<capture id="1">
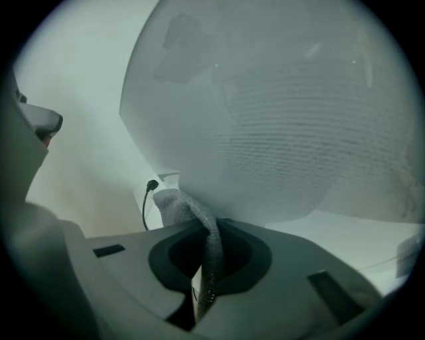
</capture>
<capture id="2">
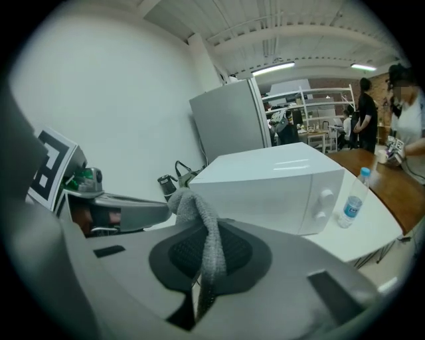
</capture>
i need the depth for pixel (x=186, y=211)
Its depth is about 4.1 in.
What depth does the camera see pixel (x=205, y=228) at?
Pixel (x=205, y=228) sits about 3.4 in away.
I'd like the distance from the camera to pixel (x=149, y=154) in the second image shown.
Looks like 21.2 in.
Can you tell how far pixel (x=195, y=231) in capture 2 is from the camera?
Depth: 2.9 in.
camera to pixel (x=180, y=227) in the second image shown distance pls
That's 3.0 in.
